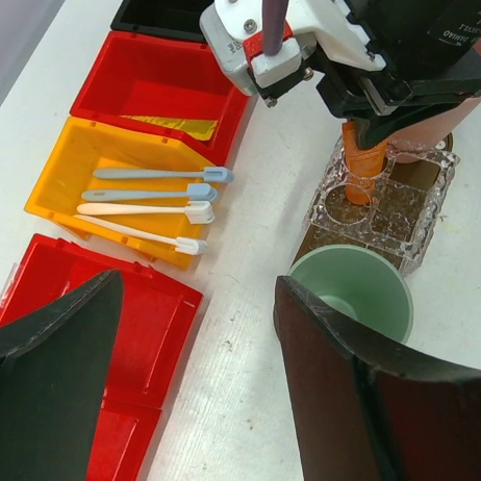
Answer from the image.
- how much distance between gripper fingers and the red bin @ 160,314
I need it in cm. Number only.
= 31.3
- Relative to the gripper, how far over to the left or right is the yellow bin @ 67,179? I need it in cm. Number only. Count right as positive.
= -16.5
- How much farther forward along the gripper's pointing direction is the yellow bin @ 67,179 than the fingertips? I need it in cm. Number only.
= 26.6
